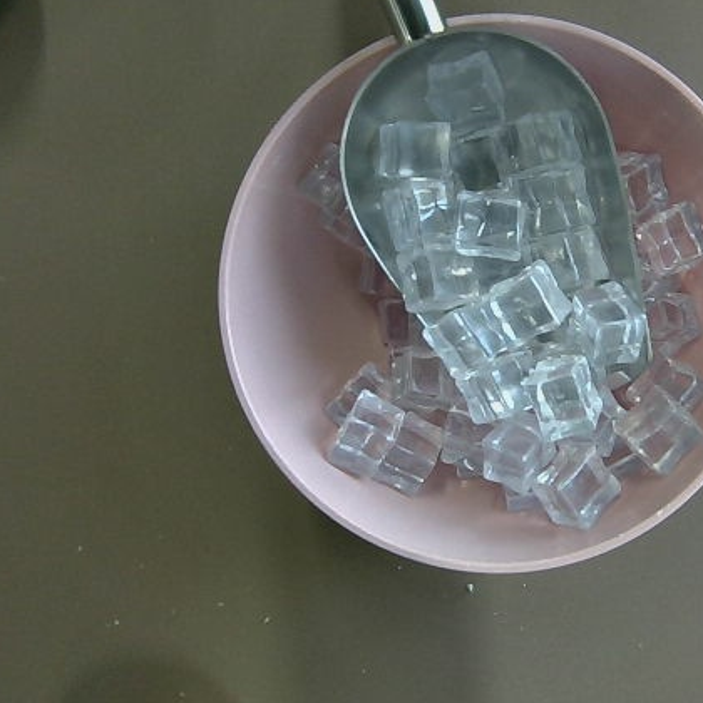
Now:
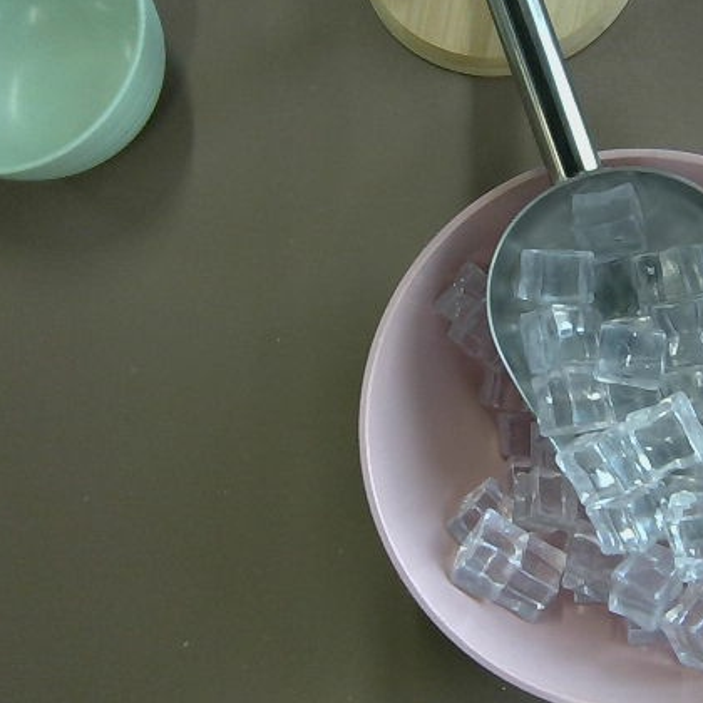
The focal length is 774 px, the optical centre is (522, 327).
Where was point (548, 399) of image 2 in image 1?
[412, 276]
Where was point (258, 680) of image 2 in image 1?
[156, 578]
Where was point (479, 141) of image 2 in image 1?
[348, 25]
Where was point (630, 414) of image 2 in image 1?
[494, 286]
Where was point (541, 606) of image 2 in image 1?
[421, 480]
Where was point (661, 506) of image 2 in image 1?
[529, 374]
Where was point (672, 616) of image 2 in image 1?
[543, 478]
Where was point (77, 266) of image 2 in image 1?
out of view
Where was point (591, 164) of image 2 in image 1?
[437, 26]
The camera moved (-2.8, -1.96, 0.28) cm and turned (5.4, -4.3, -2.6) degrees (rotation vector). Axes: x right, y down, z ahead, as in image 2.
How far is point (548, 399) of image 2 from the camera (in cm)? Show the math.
In image 1: (412, 276)
Lens distortion: small
Without the rotation = (412, 276) rotated by (-5.4, 4.3, 2.6) degrees = (472, 346)
Parallax in x = 472 - 548 = -76 px
Pixels from centre = 472 - 522 = -50 px
Depth = (focal length * move right - pixels from centre * move ahead) / parallax = (774 * (-2.8) - (-50) * 0.28) / (-76) = (-2167.2 - (-14)) / (-76) = -2153.2 / (-76) = 28.3 cm
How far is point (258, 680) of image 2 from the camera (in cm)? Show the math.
In image 1: (156, 578)
Lens distortion: small
Without the rotation = (156, 578) rotated by (-5.4, 4.3, 2.6) degrees = (201, 636)
Parallax in x = 201 - 258 = -57 px
Pixels from centre = 201 - 522 = -321 px
Depth = (focal length * move right - pixels from centre * move ahead) / parallax = (774 * (-2.8) - (-321) * 0.28) / (-57) = (-2167.2 - (-89.88)) / (-57) = -2077.32 / (-57) = 36.4 cm
